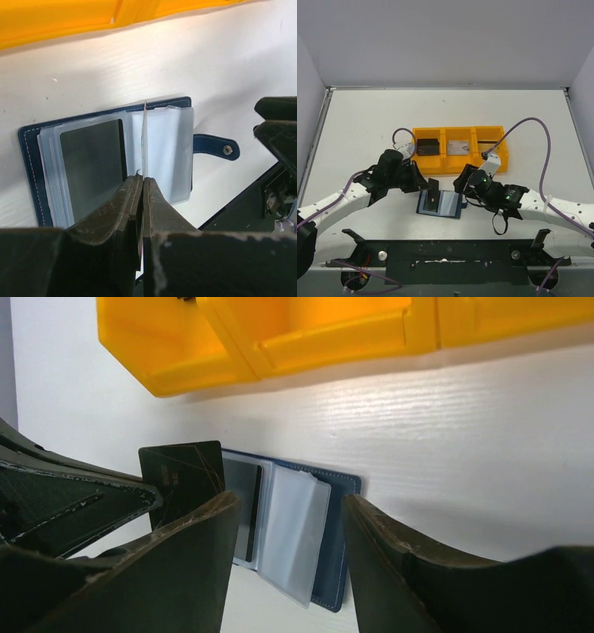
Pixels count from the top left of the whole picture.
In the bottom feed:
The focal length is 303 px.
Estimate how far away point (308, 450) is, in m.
0.24
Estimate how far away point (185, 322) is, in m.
0.29
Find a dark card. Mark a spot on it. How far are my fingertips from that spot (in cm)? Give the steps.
Where the fingertips would meet: at (289, 501), depth ≈ 14.9 cm
Dark card: at (183, 480), depth ≈ 21.4 cm
Forward = object depth − fingertip depth = 21.4 − 14.9 = 6.5 cm
Right of the fingertips ≈ -7.6 cm
Down from the fingertips ≈ -0.6 cm
Distance = √(forward² + right² + down²) = √(6.5² + (-7.6)² + (-0.6)²) = 10.0 cm
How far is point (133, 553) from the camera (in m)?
0.07
